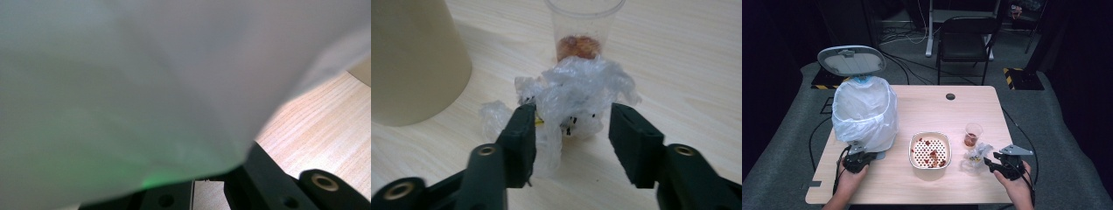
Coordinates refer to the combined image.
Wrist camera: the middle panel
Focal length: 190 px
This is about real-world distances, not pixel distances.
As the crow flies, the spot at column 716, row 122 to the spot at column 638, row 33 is 15.0 centimetres.
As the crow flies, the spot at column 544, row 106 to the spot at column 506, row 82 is 12.7 centimetres.
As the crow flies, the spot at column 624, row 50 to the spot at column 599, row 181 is 17.3 centimetres.
